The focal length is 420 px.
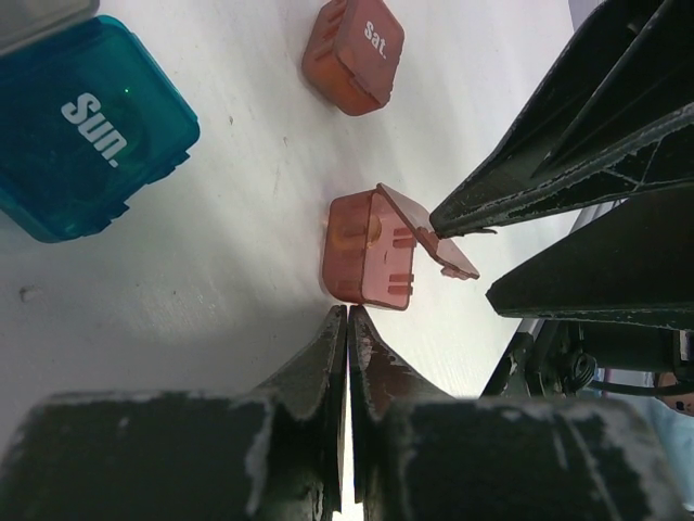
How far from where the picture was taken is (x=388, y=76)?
14.9cm

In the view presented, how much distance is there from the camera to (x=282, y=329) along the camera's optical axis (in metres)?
0.135

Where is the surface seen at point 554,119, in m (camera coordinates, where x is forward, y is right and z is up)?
(0.122, 0.058, 0.041)

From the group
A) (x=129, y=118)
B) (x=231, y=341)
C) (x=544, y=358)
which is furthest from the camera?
(x=544, y=358)

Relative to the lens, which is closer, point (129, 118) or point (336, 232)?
point (129, 118)

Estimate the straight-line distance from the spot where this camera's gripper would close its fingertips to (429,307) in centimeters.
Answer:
6.3

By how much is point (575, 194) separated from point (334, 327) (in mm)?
70

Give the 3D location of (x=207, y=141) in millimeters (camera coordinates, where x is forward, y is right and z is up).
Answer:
(120, -41, 34)

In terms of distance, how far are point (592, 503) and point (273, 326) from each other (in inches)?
4.37

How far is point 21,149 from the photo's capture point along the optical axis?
0.069m

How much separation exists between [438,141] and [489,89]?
0.284 feet

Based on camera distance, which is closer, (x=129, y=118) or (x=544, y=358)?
(x=129, y=118)

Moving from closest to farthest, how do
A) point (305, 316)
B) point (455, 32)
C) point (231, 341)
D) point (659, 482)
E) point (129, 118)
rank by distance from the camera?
point (659, 482) → point (129, 118) → point (231, 341) → point (305, 316) → point (455, 32)

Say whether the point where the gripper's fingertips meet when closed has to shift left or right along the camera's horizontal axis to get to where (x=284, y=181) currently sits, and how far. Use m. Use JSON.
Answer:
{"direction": "left", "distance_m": 0.020}

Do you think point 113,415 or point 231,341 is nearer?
point 113,415

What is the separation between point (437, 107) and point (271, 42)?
0.349 ft

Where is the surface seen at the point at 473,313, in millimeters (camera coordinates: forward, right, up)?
(232, 66, -29)

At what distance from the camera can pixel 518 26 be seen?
323mm

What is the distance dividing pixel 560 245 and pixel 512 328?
0.141 metres

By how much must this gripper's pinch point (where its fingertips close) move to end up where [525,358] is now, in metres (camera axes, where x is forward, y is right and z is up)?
(0.129, 0.116, -0.046)

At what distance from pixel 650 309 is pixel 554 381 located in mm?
204

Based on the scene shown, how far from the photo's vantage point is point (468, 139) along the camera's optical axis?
244mm

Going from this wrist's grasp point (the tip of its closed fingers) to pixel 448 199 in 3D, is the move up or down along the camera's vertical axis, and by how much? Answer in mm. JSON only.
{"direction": "up", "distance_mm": 39}

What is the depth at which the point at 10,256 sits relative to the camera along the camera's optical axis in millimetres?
85

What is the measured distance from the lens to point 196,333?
0.371ft

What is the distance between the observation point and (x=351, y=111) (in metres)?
0.153

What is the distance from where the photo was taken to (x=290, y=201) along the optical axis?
0.462 ft
